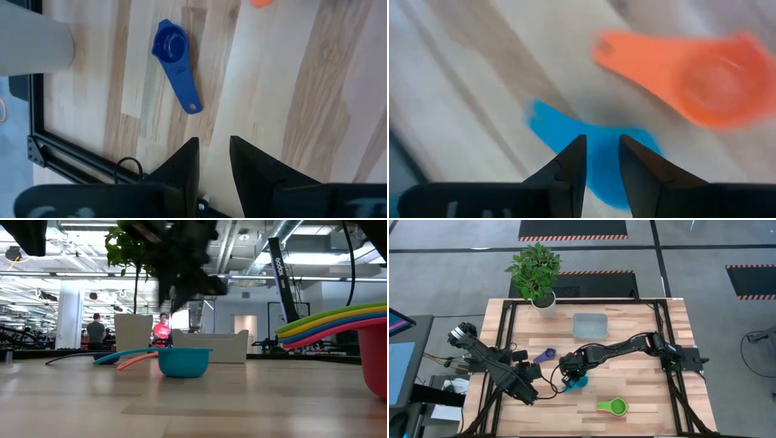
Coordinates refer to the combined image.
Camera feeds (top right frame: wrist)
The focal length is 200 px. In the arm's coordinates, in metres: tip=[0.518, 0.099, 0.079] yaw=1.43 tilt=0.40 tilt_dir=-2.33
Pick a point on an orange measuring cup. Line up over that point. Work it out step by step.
Orange measuring cup: at (716, 82)
Going straight down, the gripper lands at: (624, 120)
Offset right in the picture ≈ 0.070 m
Offset up in the picture ≈ 0.035 m
Picture right, in the arm's axes = (cos(yaw), sin(yaw)) = (cos(1.43), sin(1.43)) = (0.140, 0.990)
Picture up, in the arm's axes = (-sin(yaw), cos(yaw)) = (-0.990, 0.140)
Move = offset right × picture right + offset up × picture up = 0.070 × (0.140, 0.990) + 0.035 × (-0.990, 0.140) = (-0.025, 0.074) m
Target = tip + move = (0.518, 0.099) + (-0.025, 0.074) = (0.493, 0.173) m
Distance to move = √((-0.025)² + 0.074²) = 0.078 m
Lined up before the move (within 0.02 m)? 0.078 ≥ 0.02, so no
